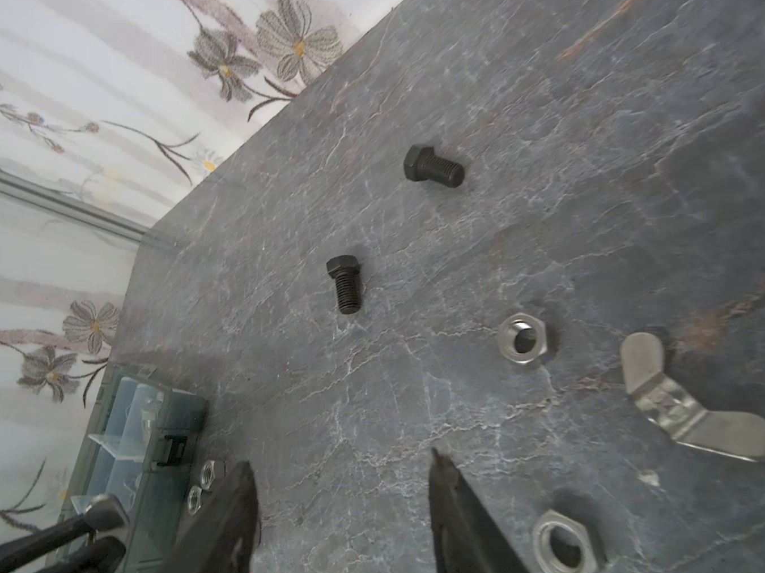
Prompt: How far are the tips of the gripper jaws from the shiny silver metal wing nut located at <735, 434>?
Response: 0.141 m.

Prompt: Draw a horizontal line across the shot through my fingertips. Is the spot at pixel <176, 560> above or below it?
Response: Below.

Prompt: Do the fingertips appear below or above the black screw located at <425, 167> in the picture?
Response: Below.

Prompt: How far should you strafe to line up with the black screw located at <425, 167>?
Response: 0.064 m right.

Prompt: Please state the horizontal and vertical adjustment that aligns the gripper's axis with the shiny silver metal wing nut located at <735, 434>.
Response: 0.136 m right / 0.021 m down.

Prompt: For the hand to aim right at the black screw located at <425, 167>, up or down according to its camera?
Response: Up.

